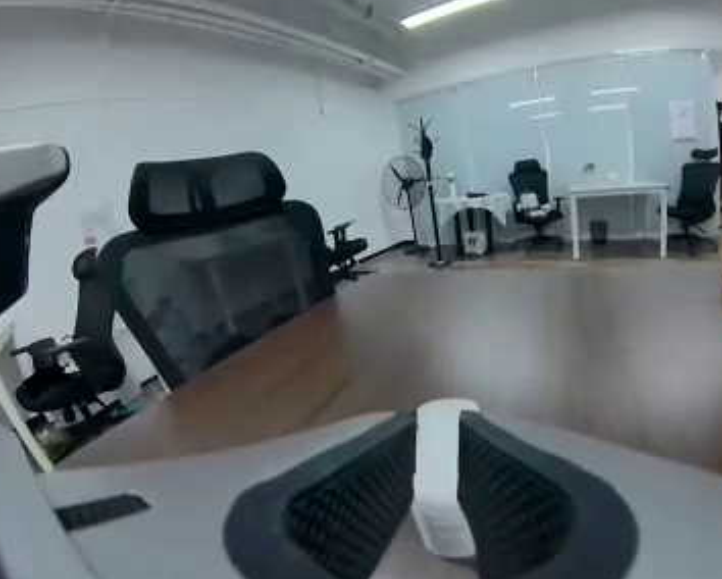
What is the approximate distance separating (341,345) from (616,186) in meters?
3.206

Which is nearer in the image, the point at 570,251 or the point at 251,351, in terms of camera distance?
the point at 251,351

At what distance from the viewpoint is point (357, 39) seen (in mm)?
3397

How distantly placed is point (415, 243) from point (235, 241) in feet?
13.707

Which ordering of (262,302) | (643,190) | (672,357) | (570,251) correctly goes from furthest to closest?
(570,251), (643,190), (262,302), (672,357)

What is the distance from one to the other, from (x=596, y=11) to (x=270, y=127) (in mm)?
4035

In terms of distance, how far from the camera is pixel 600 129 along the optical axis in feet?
8.423

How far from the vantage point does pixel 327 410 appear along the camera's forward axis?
34.0 centimetres

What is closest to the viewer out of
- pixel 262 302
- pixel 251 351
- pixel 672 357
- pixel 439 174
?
pixel 672 357

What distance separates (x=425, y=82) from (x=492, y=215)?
85.63 inches

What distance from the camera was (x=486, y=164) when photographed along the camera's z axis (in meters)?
3.601

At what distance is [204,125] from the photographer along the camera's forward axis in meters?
2.534

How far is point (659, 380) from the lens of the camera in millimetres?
215

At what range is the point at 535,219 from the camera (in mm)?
3125

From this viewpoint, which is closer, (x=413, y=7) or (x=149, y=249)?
(x=149, y=249)

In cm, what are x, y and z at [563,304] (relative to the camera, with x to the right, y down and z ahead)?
(32.3, 3.0, 42.6)

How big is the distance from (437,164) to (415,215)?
0.811m

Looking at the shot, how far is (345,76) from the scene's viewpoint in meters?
3.750

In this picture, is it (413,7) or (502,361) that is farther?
(413,7)

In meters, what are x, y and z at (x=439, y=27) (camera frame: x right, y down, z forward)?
(0.918, -3.645, 3.317)

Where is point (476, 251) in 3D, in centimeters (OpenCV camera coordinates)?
(141.6, -46.2, 359.7)

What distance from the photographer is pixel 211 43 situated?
7.974 feet

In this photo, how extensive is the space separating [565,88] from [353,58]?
262.6cm
